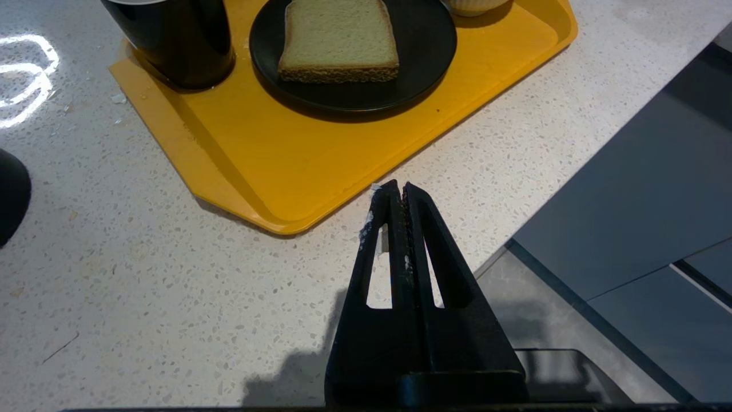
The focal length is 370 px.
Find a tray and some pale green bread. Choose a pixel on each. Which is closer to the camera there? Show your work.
Tray: at (275, 161), depth: about 31.3 cm
Pale green bread: at (339, 36), depth: about 35.3 cm
Depths: 31.3 < 35.3
Closer to the camera: tray
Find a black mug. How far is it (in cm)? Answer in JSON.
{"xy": [176, 29], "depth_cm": 28.4}
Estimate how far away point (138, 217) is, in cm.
29.0
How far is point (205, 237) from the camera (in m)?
0.283
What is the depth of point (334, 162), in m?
0.313
